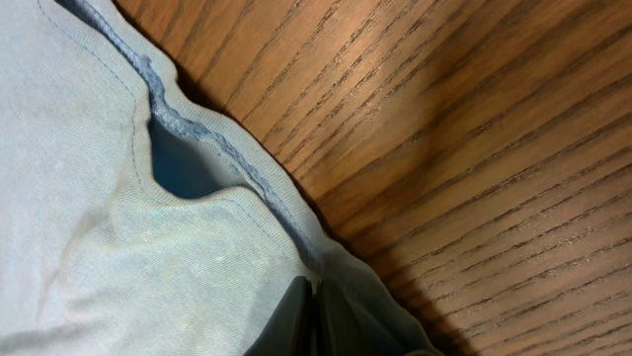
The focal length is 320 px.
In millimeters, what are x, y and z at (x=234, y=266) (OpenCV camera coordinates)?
(-32, 36, 129)

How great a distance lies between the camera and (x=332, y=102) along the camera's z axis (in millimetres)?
98

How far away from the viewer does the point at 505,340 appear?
0.106 m

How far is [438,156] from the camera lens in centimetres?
9.4

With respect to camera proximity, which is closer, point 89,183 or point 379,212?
point 379,212

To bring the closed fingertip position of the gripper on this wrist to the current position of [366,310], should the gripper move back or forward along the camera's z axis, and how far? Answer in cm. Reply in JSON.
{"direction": "forward", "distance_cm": 1.9}

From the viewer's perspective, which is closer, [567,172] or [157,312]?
[567,172]

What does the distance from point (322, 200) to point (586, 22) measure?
0.271ft

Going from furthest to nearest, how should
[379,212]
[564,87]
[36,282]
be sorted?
[36,282] → [379,212] → [564,87]

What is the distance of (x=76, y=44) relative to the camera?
0.118 metres

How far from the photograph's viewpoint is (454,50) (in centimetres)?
8.4

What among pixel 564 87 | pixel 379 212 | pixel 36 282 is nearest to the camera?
pixel 564 87

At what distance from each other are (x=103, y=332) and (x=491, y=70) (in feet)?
0.726

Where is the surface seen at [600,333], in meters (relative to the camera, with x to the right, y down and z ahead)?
(0.087, 0.048, 0.096)

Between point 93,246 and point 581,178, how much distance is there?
18.8 centimetres

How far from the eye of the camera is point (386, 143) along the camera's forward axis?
97 mm

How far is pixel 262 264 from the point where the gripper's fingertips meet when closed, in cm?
3.5

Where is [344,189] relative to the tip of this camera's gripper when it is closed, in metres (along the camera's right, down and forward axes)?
(0.010, -0.031, 0.011)

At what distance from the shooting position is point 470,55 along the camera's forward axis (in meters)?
0.083

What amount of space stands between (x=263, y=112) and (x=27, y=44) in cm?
10.4

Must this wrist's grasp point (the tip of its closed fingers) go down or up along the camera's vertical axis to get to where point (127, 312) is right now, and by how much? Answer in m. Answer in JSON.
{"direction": "down", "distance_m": 0.036}

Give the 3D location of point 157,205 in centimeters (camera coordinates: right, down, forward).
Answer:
(-5.7, 1.1, 11.8)

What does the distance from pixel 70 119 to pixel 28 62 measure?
2.7cm

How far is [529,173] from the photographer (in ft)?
0.288

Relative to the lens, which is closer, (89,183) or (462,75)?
(462,75)

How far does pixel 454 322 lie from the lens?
0.110 meters

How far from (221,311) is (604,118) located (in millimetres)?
147
